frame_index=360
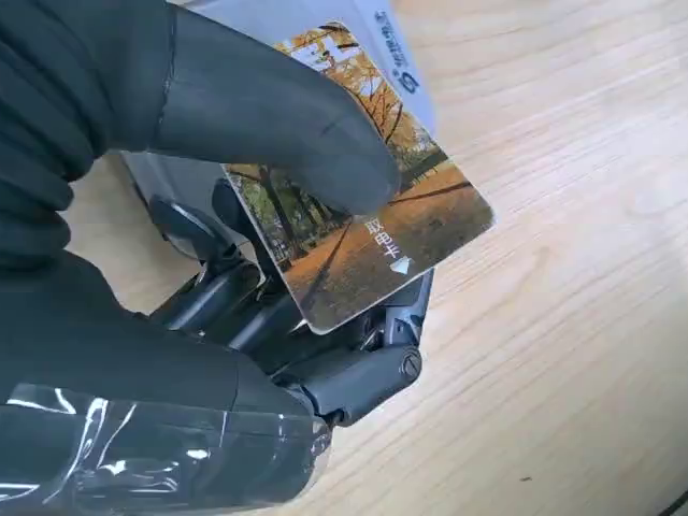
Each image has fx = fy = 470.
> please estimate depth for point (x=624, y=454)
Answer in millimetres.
292
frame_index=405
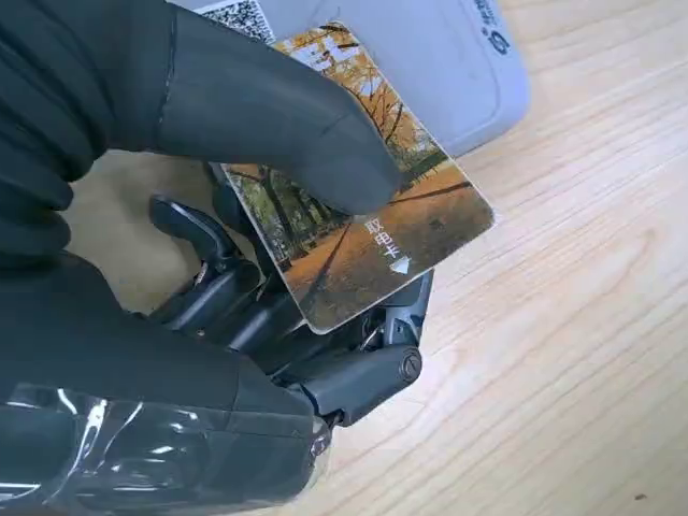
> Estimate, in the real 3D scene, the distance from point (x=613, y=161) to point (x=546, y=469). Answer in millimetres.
151
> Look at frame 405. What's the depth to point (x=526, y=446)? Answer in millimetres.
201
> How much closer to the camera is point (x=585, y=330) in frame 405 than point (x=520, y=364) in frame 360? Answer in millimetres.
46
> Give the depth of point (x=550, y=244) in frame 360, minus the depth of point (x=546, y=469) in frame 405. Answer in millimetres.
62
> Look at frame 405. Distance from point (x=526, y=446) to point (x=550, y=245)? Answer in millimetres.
92
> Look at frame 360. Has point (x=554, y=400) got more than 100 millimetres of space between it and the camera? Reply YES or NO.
YES.
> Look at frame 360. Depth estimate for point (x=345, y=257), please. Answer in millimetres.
124
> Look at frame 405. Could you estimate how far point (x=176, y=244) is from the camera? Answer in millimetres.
173
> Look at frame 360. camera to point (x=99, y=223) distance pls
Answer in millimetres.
183
